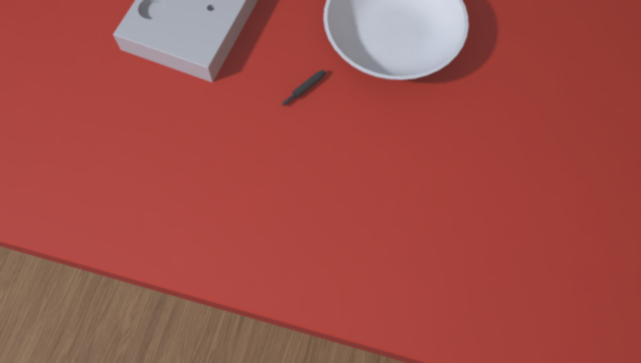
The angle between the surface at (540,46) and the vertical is 90 degrees.
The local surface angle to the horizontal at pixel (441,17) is 37 degrees.
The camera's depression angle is 67 degrees.
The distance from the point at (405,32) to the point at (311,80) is 99mm.
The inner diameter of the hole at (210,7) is 7mm.
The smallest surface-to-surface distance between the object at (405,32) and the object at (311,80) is 20mm.
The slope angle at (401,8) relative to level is 2 degrees.
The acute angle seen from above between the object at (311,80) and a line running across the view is 43 degrees.
